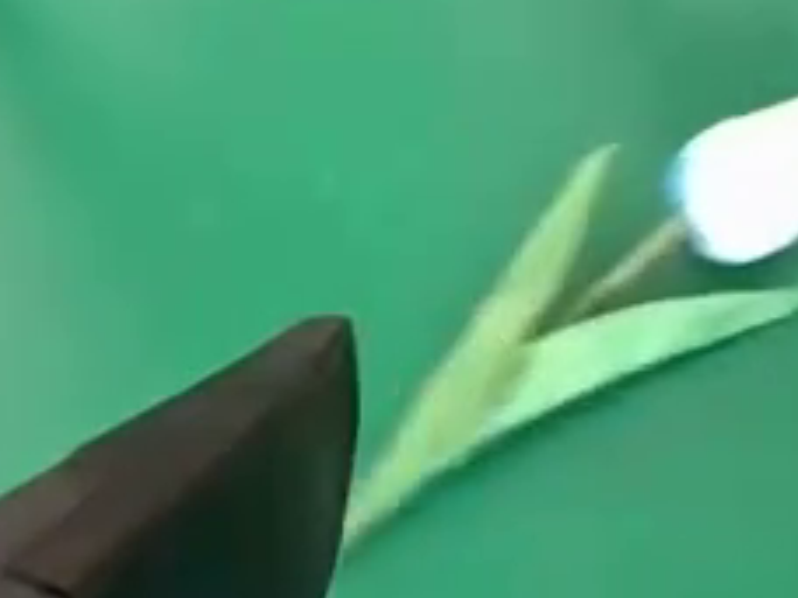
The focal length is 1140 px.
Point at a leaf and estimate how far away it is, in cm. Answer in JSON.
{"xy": [463, 393], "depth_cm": 25.9}
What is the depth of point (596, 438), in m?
0.271
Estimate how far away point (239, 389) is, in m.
0.086
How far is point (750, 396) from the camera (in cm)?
26.9
